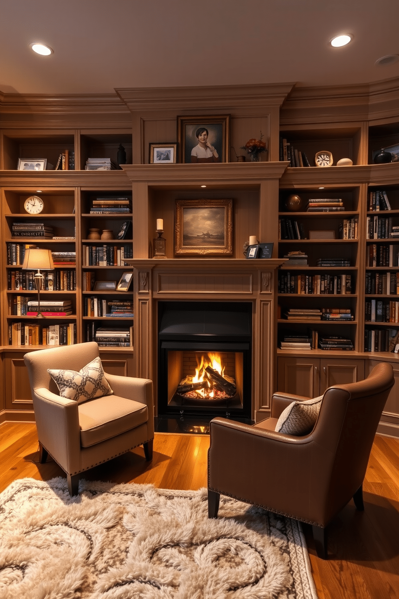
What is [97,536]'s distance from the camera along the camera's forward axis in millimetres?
2008

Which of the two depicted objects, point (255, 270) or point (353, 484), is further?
point (255, 270)

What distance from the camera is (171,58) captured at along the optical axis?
2957mm

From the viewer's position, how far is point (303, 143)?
3910 millimetres

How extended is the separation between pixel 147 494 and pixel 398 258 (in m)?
2.98

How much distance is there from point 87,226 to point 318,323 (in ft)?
8.54

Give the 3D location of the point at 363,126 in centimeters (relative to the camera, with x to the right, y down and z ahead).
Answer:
(154, -163, 353)

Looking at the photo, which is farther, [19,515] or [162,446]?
[162,446]

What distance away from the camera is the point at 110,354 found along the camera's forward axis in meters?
3.74

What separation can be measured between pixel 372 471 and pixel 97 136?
12.9 ft

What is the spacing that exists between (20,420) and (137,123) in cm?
317

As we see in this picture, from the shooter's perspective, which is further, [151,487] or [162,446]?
[162,446]

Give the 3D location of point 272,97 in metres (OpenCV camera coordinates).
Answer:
(0.67, -1.85, 3.44)

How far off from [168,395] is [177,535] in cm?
184

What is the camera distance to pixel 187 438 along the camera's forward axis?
3.34 meters

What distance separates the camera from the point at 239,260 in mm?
3426

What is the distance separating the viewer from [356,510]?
7.57 ft

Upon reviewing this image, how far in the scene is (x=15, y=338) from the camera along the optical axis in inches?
152

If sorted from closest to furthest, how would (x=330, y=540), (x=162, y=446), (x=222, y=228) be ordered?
(x=330, y=540) → (x=162, y=446) → (x=222, y=228)

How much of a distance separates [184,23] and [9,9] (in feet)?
3.66

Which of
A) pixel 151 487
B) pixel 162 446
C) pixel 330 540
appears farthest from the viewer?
pixel 162 446

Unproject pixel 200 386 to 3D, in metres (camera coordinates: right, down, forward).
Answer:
(0.01, 0.90, 3.89)

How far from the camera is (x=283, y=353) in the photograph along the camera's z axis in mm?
3594
